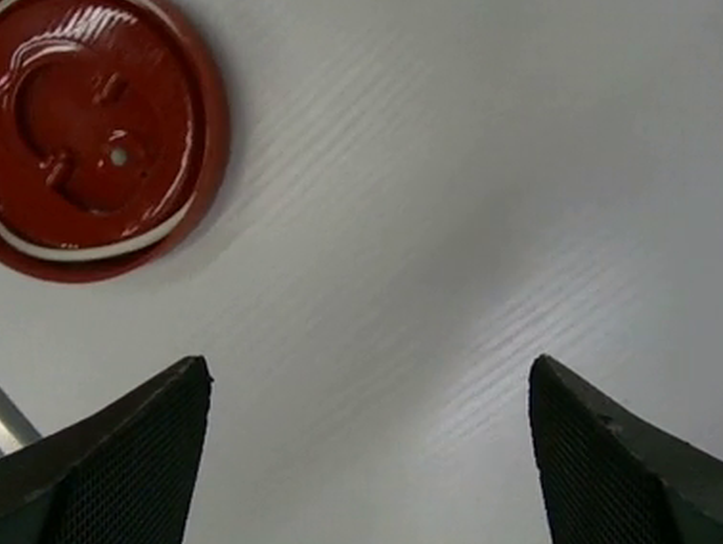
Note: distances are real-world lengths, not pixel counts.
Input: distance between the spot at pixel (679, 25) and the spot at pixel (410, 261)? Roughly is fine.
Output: 13 cm
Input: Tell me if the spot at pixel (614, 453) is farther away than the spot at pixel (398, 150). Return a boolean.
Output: False
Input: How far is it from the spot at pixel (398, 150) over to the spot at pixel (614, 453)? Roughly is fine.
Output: 20 cm
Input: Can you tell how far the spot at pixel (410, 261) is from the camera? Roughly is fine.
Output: 28 cm
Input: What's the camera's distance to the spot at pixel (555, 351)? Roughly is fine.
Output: 28 cm
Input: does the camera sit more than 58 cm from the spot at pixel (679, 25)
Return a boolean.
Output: False
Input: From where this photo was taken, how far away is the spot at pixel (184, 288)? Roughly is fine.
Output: 30 cm
